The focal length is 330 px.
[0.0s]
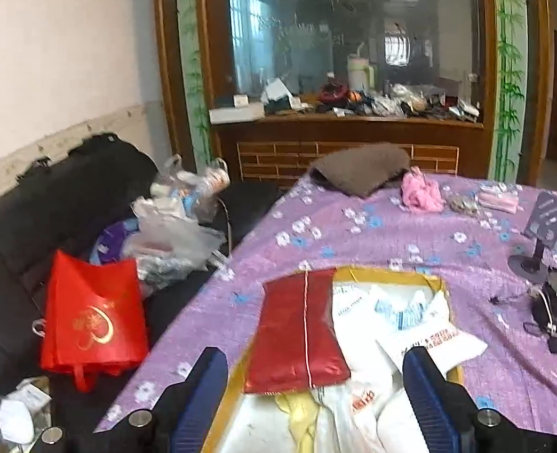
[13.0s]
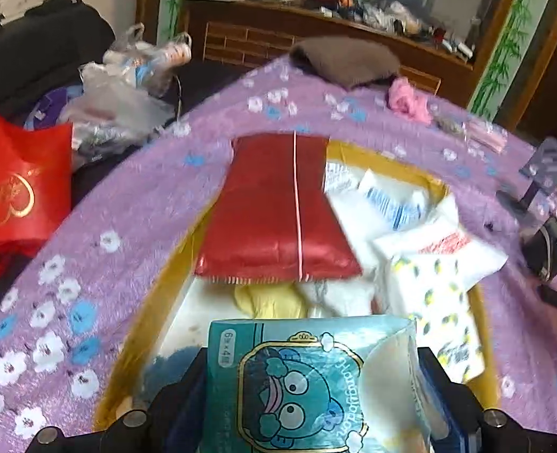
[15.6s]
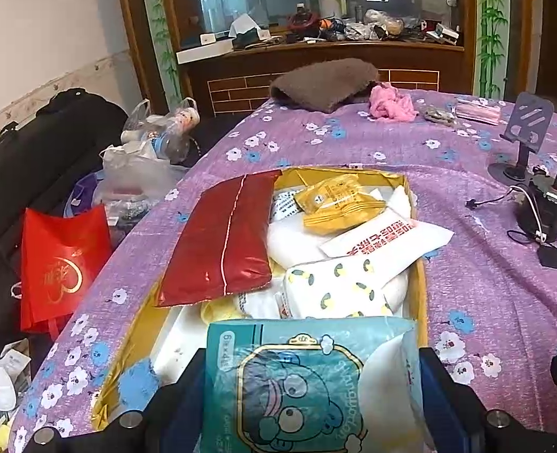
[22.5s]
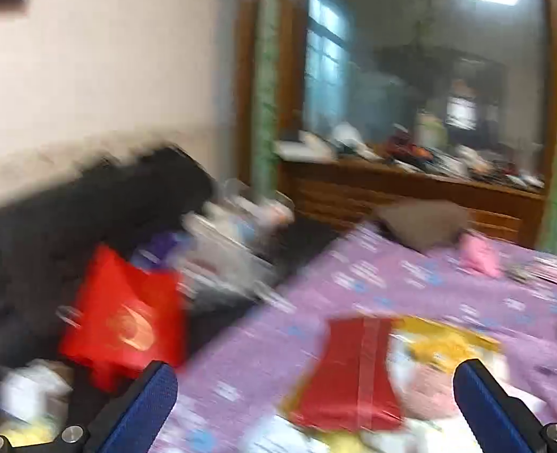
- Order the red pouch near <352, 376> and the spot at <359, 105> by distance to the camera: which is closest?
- the red pouch near <352, 376>
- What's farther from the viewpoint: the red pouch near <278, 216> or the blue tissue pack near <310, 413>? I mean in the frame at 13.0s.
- the red pouch
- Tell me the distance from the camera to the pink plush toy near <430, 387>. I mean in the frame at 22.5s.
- ~23.0 cm
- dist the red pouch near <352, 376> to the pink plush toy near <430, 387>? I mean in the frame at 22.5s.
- ~7.0 cm
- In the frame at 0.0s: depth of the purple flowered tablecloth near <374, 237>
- ~51.8 cm
